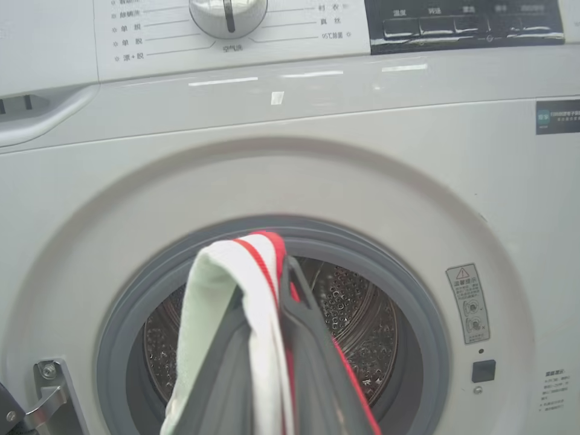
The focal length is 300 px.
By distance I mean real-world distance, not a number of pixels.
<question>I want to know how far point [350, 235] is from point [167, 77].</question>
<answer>around 16.1 cm</answer>
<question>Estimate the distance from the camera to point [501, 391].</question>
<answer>around 26.6 cm</answer>
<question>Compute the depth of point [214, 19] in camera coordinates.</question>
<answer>around 17.1 cm</answer>
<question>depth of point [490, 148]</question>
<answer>around 20.6 cm</answer>
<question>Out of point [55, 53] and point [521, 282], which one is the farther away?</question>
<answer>point [521, 282]</answer>
